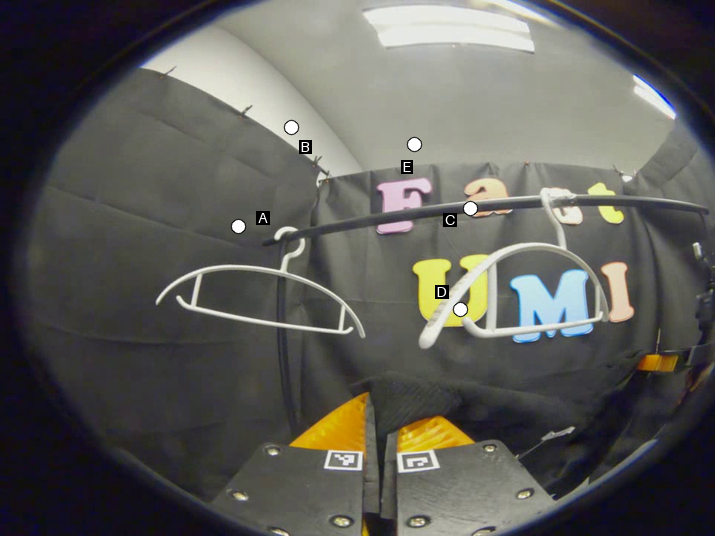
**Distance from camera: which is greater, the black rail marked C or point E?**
point E

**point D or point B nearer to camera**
point D

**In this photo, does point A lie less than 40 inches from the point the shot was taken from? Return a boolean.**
True

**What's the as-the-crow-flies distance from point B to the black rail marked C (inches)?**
76.7

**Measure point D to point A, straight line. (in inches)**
36.0

